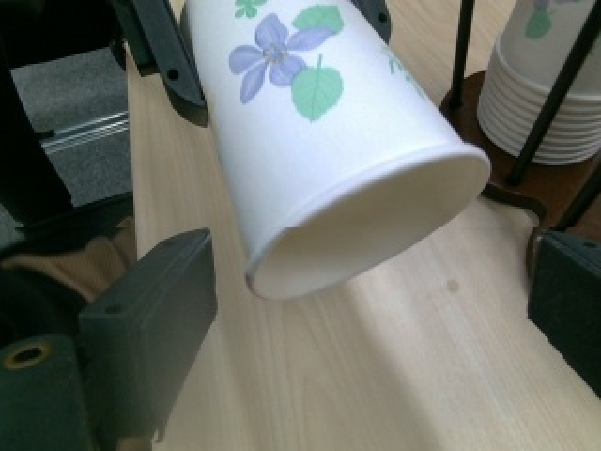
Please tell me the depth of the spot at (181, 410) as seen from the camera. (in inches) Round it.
~7 in
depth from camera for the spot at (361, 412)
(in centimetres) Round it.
~17 cm
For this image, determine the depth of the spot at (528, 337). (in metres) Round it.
~0.17 m
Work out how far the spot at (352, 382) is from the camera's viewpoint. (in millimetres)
~175 mm
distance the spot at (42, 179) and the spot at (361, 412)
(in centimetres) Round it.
~41 cm
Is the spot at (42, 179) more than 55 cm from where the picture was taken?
No
